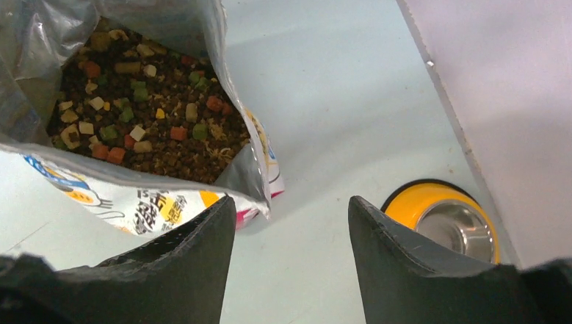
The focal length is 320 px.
What depth does the camera see the pet food seen at (147, 112) at?
31.6 centimeters
Estimate how far from the lens the bag seen at (154, 208) is.
25.4 centimeters
Along the viewing direction, how far away is the feeder seen at (441, 215)?
50.0 centimeters
Under 40 centimeters from the camera, the spot at pixel (378, 43)?
No
How far do you reckon the feeder seen at (441, 215) is from the bag seen at (154, 208)?
43.4 centimeters
At what distance from the camera does the spot at pixel (255, 198) appear?
19.5 centimeters
Measure the straight-line distance from the spot at pixel (125, 135) to the pet food seen at (147, 112).
3.1 centimeters
How far is the spot at pixel (471, 68) away from the spot at pixel (378, 43)?
15.7 centimeters
